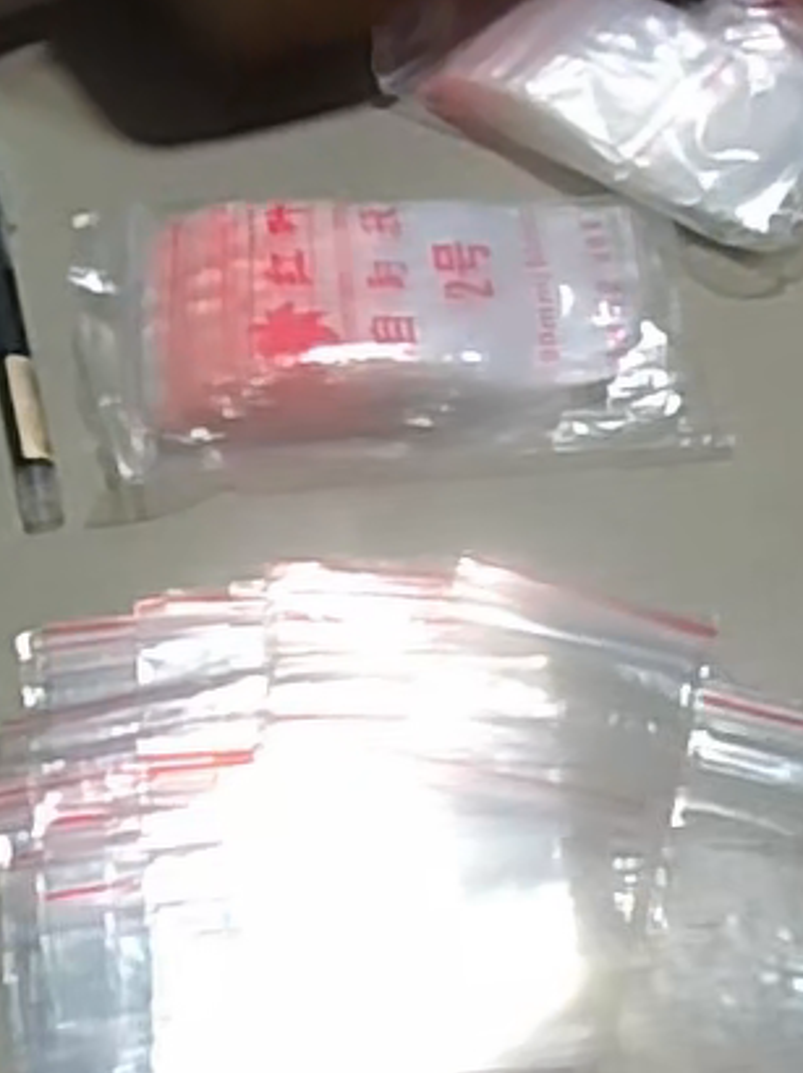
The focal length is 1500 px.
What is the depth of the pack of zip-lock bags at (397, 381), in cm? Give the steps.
Opposite edges: (77, 369), (679, 306)
Real span ≈ 15.1 cm
Apparent span = √((679 − 77)² + (369 − 306)²) = 605 px
Distance = focal length × real span ÷ apparent span = 1500 × 15.1 ÷ 605 = 37.4 cm
